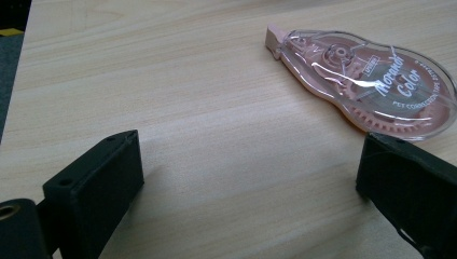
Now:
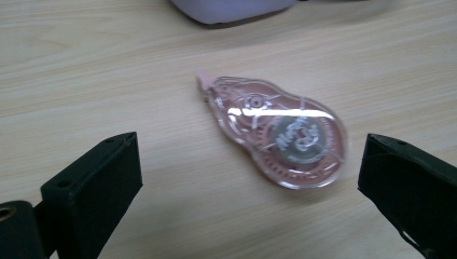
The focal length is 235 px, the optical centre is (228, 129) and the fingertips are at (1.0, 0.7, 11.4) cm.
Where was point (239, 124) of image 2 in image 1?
[324, 75]
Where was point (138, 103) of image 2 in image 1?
[204, 63]
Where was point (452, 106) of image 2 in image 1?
out of view
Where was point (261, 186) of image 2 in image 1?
[355, 141]
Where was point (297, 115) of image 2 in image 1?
[391, 62]
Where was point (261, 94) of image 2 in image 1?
[343, 44]
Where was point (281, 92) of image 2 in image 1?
[365, 42]
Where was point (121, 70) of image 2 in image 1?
[181, 34]
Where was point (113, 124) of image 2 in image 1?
[181, 84]
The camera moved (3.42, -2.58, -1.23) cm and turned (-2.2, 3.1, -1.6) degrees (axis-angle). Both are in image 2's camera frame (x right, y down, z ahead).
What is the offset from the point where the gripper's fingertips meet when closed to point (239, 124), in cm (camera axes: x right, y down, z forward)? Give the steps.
Match in image 1: (324, 75)
Lens distortion: small
Corrected for the turn = (324, 75) rotated by (2.2, -3.1, 1.6) degrees = (312, 69)
Parallax in x = 312 - 239 = 73 px
Pixels from centre = 312 - 228 = 84 px
Depth = (focal length * move right - pixels from centre * move ahead) / parallax = (235 * 3.42 - 84 * (-1.23)) / 73 = (803.7 - (-103.32)) / 73 = 907.02 / 73 = 12.4 cm
Right of the camera = (x - centre x) * depth / focal length = (239 - 228) * 12.4 / 235 = 0.6 cm
Down from the camera = (y - centre y) * depth / focal length = (124 - 129) * 12.4 / 235 = -0.3 cm
Offset = (right, down, depth) - fingertips = (0.6, -0.3, 12.4) - (1.0, 0.7, 11.4) = (-0.4, -1.0, 1.0) cm
Between the fingers? maybe
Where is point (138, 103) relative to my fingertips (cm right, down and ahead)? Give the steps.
Match in image 1: (204, 63)
Lens distortion: small
Corrected for the turn = (204, 63) rotated by (2.2, -3.1, 1.6) degrees = (193, 52)
Parallax in x = 193 - 138 = 55 px
Pixels from centre = 193 - 228 = -35 px
Depth = (focal length * move right - pixels from centre * move ahead) / parallax = (235 * 3.42 - (-35) * (-1.23)) / 55 = (803.7 - 43.05) / 55 = 760.65 / 55 = 13.8 cm
Right of the camera = (x - centre x) * depth / focal length = (138 - 228) * 13.8 / 235 = -5.3 cm
Down from the camera = (y - centre y) * depth / focal length = (103 - 129) * 13.8 / 235 = -1.5 cm
Offset = (right, down, depth) - fingertips = (-5.3, -1.5, 13.8) - (1.0, 0.7, 11.4) = (-6.3, -2.2, 2.4) cm
Between the fingers? no
